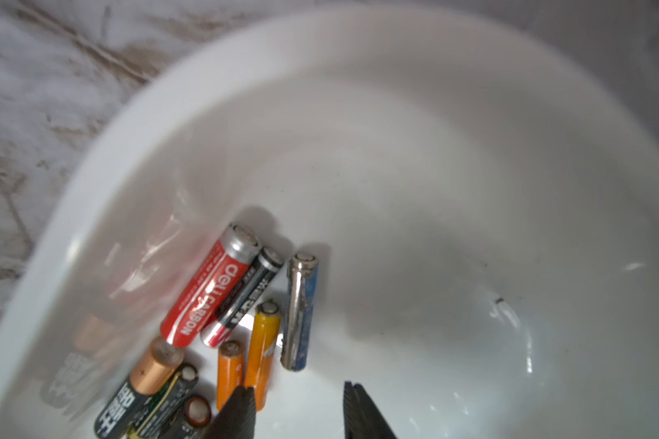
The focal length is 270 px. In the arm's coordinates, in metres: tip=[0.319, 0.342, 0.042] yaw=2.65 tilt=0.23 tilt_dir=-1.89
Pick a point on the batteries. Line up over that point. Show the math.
Batteries: at (231, 354)
Spot straight below the gripper: (303, 367)
Error right in the picture ~ -0.029 m
Error up in the picture ~ 0.006 m
Picture right, in the arm's axes = (cos(yaw), sin(yaw)) = (cos(2.65), sin(2.65)) = (-0.882, 0.472)
Picture up, in the arm's axes = (-sin(yaw), cos(yaw)) = (-0.472, -0.882)
Move = error right * picture right + error up * picture up = -0.029 * (-0.882, 0.472) + 0.006 * (-0.472, -0.882) = (0.023, -0.019) m
Goal = tip + move = (0.319, 0.342) + (0.023, -0.019) = (0.342, 0.323) m
Distance to move = sqrt(0.023**2 + (-0.019)**2) = 0.030 m
Lined up already (within 0.02 m)? 0.030 >= 0.02, so no
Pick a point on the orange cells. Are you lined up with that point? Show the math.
Orange cells: at (264, 351)
Spot straight below the gripper: (303, 367)
Error right in the picture ~ -0.016 m
Error up in the picture ~ 0.007 m
Picture right, in the arm's axes = (cos(yaw), sin(yaw)) = (cos(2.65), sin(2.65)) = (-0.882, 0.472)
Picture up, in the arm's axes = (-sin(yaw), cos(yaw)) = (-0.472, -0.882)
Move = error right * picture right + error up * picture up = -0.016 * (-0.882, 0.472) + 0.007 * (-0.472, -0.882) = (0.011, -0.014) m
Goal = tip + move = (0.319, 0.342) + (0.011, -0.014) = (0.330, 0.328) m
Distance to move = sqrt(0.011**2 + (-0.014)**2) = 0.018 m
Lined up (within 0.02 m)? 0.018 < 0.02, so yes
